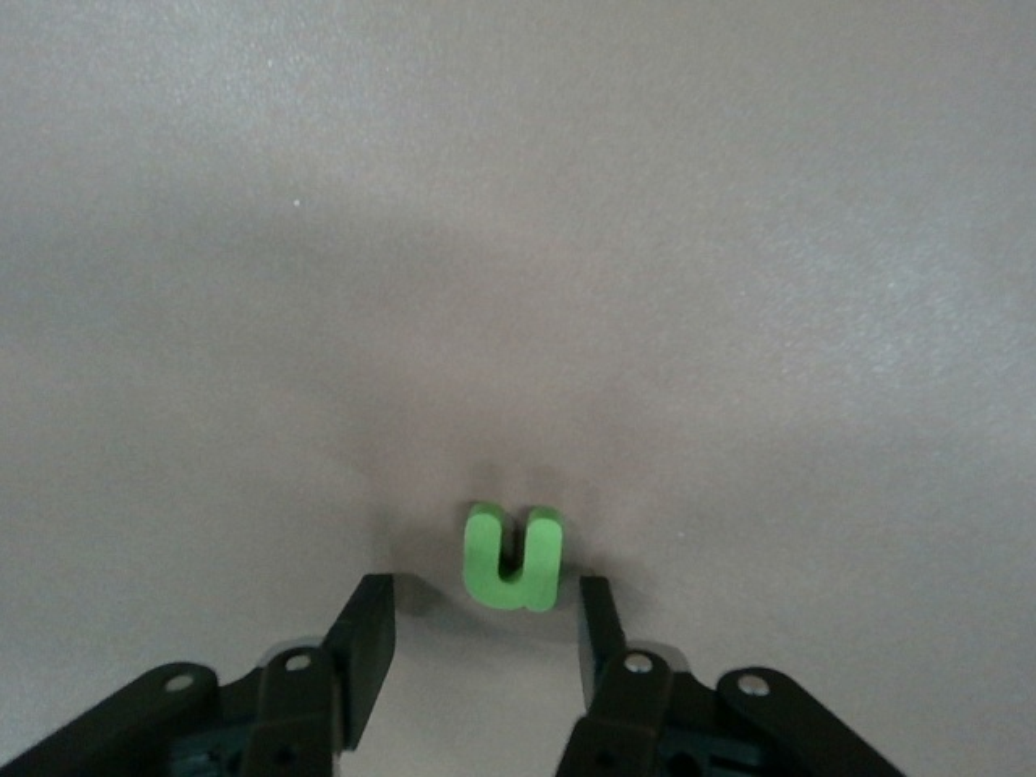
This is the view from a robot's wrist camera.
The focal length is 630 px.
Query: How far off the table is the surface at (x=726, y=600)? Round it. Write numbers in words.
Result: zero centimetres
